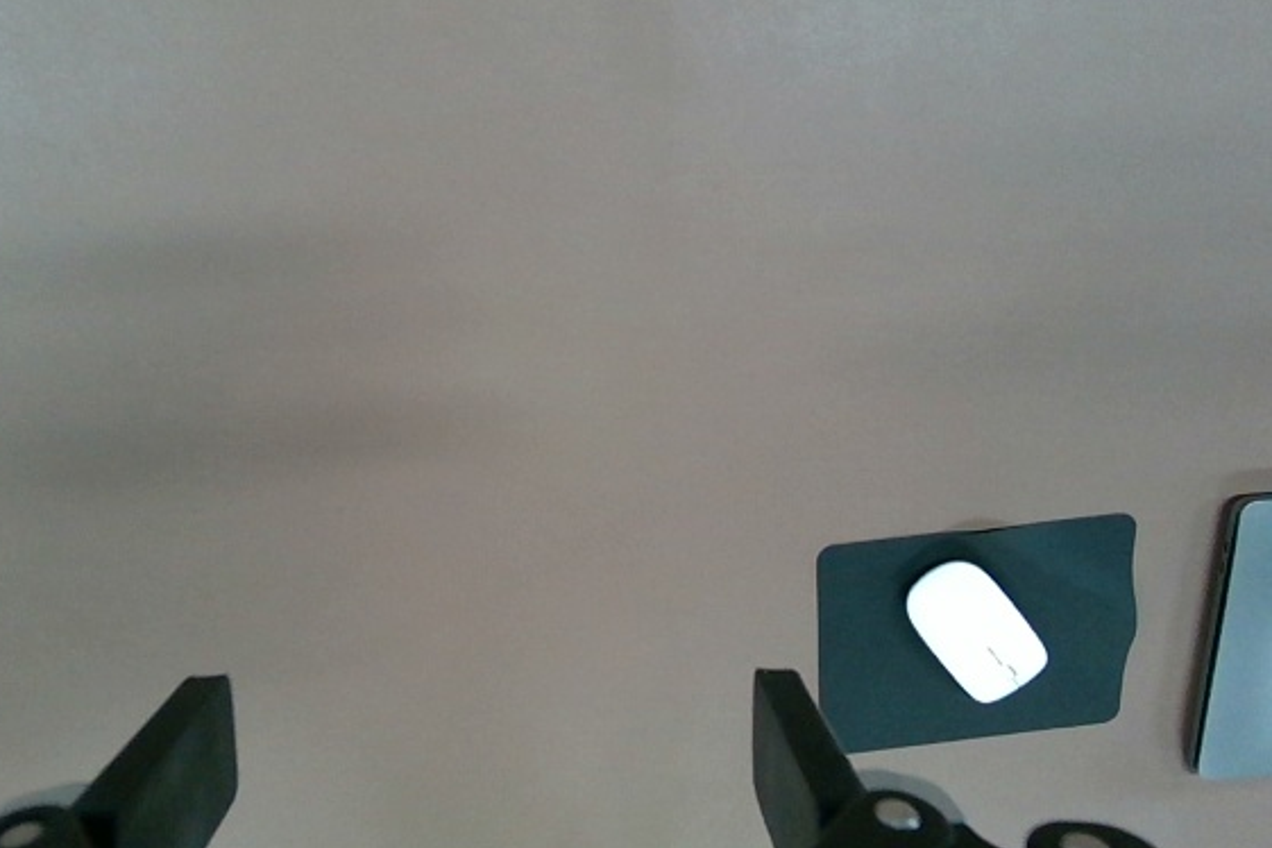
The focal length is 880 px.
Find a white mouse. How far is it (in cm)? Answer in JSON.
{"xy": [967, 620], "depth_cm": 54.5}
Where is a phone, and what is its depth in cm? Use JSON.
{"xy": [1234, 699], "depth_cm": 58.7}
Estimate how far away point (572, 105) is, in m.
0.462
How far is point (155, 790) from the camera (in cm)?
12.0
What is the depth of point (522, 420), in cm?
51.3
